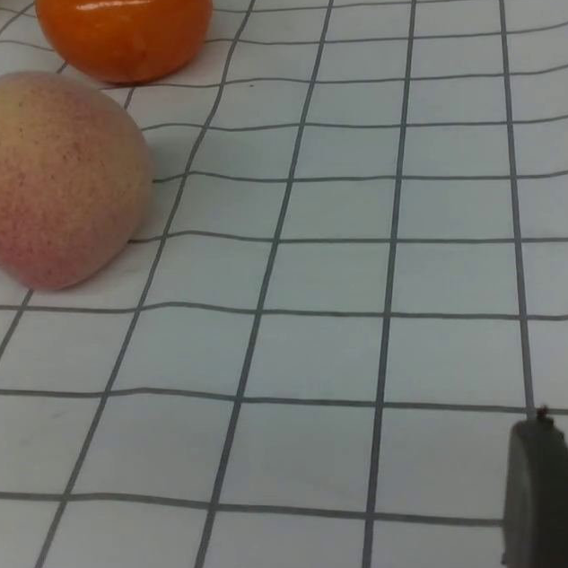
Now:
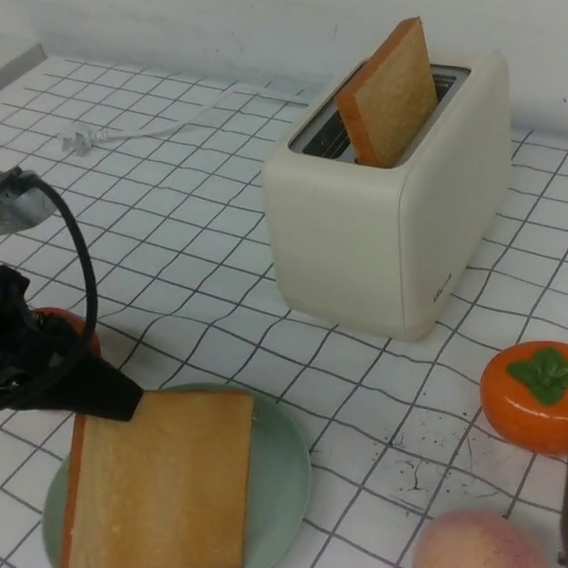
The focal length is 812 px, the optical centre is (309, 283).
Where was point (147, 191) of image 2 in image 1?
out of view
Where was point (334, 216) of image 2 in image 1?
out of view
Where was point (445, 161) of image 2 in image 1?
out of view
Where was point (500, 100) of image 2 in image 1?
out of view
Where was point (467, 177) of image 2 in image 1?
out of view
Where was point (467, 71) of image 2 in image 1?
out of view
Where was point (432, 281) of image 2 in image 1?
out of view
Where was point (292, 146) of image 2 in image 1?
out of view
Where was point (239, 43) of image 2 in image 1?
out of view
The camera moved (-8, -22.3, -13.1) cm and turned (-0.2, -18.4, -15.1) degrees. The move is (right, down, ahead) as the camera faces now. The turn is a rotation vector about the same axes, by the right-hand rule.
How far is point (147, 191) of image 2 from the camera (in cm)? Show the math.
In image 1: out of view, so can't triangulate
Depth ~ 88.1 cm
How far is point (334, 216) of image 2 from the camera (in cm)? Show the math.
In image 1: out of view, so can't triangulate
Depth ~ 57.3 cm
